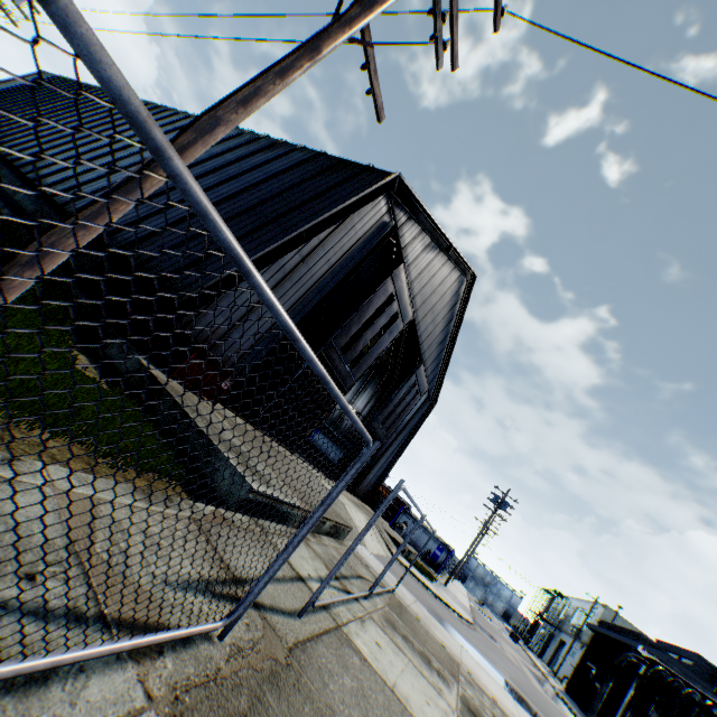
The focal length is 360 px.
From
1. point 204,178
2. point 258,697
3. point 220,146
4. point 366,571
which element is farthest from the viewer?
point 220,146

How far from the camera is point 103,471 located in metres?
4.47

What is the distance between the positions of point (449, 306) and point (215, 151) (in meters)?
16.7

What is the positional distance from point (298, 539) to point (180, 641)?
112cm

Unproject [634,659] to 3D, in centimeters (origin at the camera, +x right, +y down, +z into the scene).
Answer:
(496, 540, 644)

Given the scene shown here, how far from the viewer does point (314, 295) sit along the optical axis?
14375 millimetres

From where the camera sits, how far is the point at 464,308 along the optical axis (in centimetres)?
2684

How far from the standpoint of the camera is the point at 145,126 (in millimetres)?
1008

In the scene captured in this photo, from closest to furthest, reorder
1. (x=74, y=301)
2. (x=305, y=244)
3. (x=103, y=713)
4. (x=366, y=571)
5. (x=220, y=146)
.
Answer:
(x=74, y=301), (x=103, y=713), (x=366, y=571), (x=305, y=244), (x=220, y=146)

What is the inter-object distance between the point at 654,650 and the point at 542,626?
51192 mm

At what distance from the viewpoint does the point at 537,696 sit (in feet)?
56.3

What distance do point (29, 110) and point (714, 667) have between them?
2530 inches

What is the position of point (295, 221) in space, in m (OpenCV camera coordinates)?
(-2.19, -4.74, 12.38)

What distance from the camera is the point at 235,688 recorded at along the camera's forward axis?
281 cm

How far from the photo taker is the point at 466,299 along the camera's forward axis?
26391 mm

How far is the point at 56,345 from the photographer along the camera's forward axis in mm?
6832

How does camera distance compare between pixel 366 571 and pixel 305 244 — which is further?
pixel 305 244

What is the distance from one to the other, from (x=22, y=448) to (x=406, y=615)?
9531mm

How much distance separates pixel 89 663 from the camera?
6.92ft

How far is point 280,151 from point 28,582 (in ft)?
60.0

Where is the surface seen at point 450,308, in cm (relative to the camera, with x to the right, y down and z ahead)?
(658, -355, 2553)

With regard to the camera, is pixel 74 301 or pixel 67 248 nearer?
pixel 74 301
